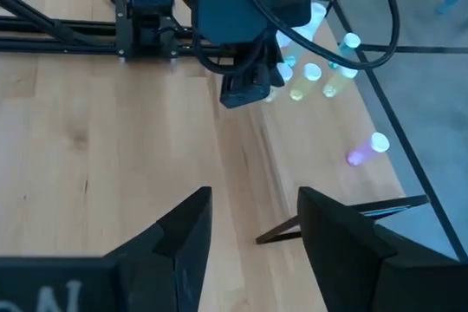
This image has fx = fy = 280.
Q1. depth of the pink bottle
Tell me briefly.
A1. 37.3 centimeters, roughly.

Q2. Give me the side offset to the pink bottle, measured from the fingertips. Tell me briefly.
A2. From here, 19.4 centimeters to the right.

